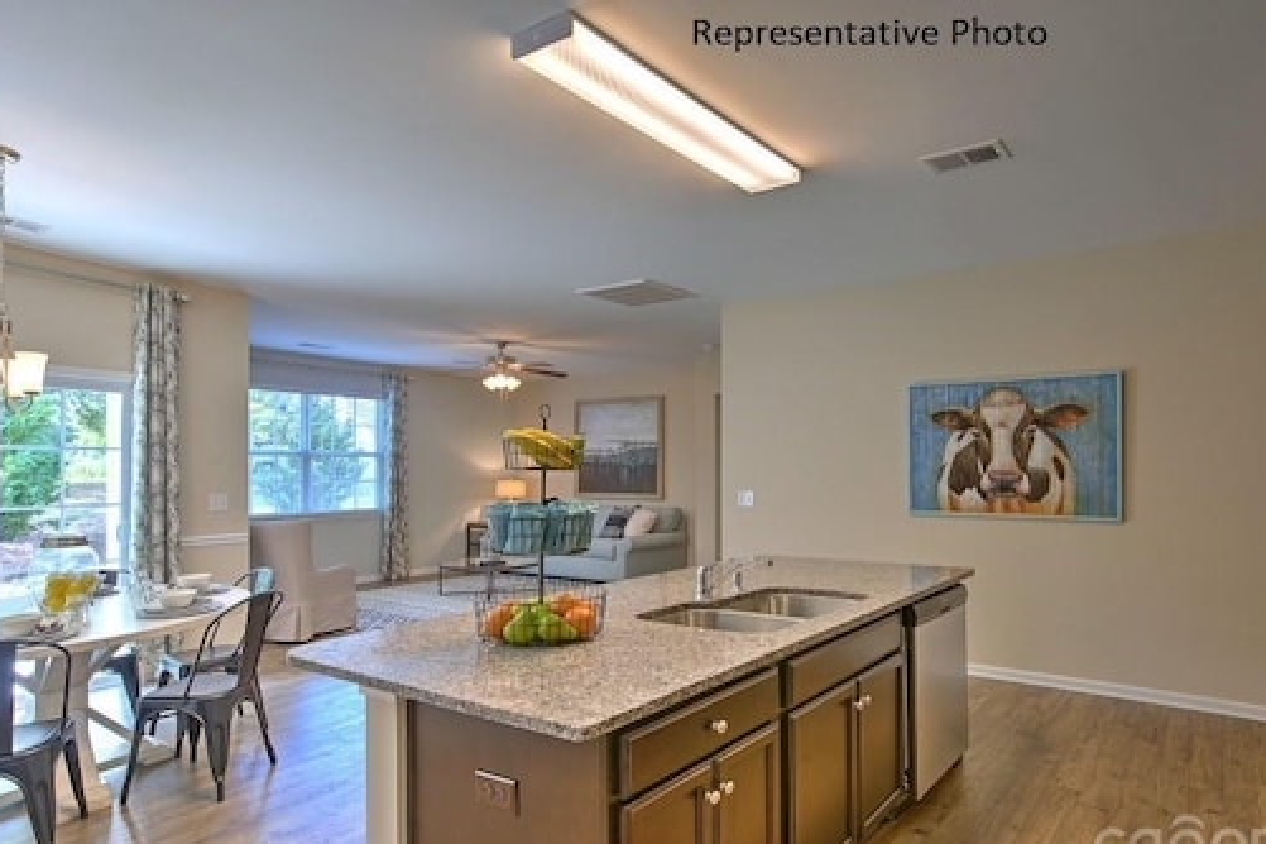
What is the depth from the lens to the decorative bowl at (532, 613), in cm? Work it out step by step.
Opposite edges: (476, 620), (603, 614)
Actual size across the view ≈ 36.3 cm
Size in the image = sqrt((603 - 476)^2 + (620 - 614)^2) = 127 px
Focal length ≈ 760 px
Depth = focal length * actual size / size in the image = 760 * 36.3 / 127 = 217.2 cm
